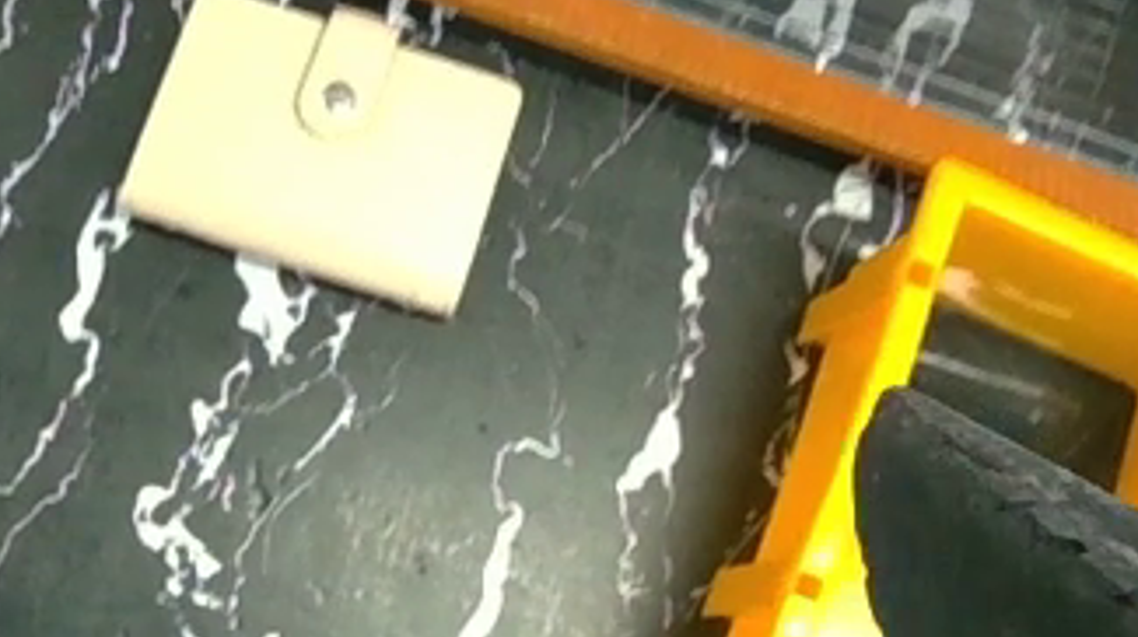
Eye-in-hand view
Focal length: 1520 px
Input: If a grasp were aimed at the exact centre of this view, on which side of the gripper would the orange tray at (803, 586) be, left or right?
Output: Right
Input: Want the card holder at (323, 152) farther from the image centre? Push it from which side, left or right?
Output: Right
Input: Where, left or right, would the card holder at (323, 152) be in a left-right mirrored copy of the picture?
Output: Right
